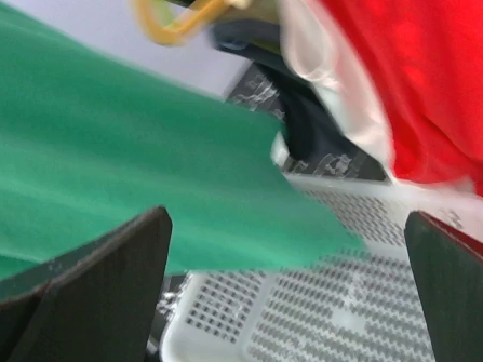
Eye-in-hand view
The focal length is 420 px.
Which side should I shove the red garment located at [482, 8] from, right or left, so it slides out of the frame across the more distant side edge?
right

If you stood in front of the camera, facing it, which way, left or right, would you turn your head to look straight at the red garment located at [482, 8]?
left

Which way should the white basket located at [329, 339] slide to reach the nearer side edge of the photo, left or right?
right

